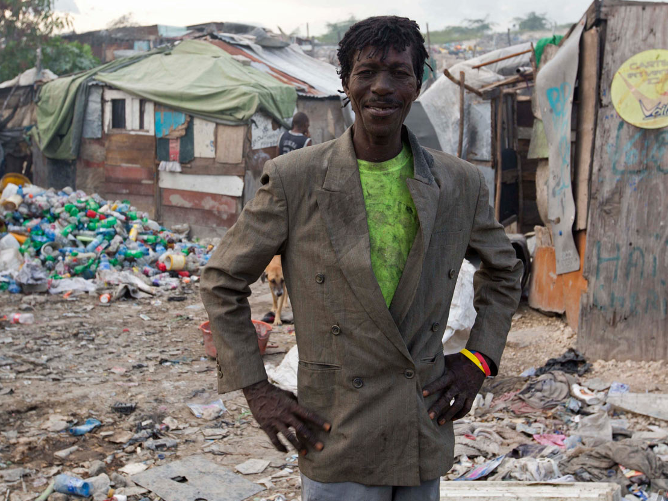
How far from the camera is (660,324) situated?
537cm

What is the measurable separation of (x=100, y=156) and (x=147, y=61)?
83.2 inches

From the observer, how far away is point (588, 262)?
5510mm

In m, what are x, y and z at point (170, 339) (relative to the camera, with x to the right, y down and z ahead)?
(-1.57, 0.86, 6.82)

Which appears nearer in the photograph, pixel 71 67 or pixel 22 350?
pixel 22 350

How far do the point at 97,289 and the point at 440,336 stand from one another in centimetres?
757

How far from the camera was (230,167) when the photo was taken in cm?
1210

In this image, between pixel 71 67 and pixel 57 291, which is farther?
pixel 71 67

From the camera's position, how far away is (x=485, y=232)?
194 cm

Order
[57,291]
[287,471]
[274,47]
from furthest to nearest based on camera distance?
[274,47], [57,291], [287,471]

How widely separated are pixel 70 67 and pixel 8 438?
47.2 ft

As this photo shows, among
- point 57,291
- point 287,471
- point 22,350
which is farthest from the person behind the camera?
point 57,291

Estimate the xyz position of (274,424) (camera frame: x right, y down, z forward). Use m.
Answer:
(-0.14, 0.41, 1.70)

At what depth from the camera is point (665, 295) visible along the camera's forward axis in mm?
5334

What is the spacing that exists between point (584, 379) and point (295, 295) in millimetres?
4036

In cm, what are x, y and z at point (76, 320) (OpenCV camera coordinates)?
(-269, 74, 736)

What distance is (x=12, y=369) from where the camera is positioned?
5.68 m

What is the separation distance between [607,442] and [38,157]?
44.4ft

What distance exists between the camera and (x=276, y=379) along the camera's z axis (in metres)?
4.99

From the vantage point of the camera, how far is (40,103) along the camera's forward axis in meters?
14.2

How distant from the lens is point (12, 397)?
5.03 metres

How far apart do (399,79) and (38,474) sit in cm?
324

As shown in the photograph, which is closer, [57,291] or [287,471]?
[287,471]
